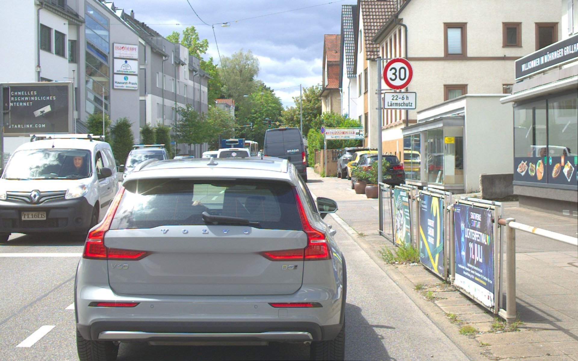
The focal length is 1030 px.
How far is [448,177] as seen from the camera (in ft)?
117

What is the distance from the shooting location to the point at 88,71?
70583 mm

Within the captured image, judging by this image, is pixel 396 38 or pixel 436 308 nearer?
pixel 436 308

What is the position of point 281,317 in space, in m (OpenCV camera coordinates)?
(-0.03, 0.84, 6.17)

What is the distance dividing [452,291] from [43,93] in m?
46.1

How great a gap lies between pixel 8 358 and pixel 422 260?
23.2 feet

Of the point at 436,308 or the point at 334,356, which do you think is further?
the point at 436,308

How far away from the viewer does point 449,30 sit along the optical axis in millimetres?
47792

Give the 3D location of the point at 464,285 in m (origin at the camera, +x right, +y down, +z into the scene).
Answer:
(1.84, 1.11, 10.66)

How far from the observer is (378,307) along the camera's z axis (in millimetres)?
10353

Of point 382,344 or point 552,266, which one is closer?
point 382,344

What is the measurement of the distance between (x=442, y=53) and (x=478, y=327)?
39936 millimetres

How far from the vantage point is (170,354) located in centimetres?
647

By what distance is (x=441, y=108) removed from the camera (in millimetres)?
39467

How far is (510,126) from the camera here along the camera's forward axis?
107 ft

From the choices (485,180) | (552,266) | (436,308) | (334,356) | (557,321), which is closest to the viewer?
(334,356)

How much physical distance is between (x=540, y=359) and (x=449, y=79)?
41.1 metres

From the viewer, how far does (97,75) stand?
7084cm

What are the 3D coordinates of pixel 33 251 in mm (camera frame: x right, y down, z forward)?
(-3922, 1152, 15955)

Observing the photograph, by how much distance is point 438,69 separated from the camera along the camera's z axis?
47.8 m

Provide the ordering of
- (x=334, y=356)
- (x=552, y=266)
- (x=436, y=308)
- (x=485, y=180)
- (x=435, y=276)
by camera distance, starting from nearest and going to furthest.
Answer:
(x=334, y=356) < (x=436, y=308) < (x=435, y=276) < (x=552, y=266) < (x=485, y=180)

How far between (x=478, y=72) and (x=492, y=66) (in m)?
0.70

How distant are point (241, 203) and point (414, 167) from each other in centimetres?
3554
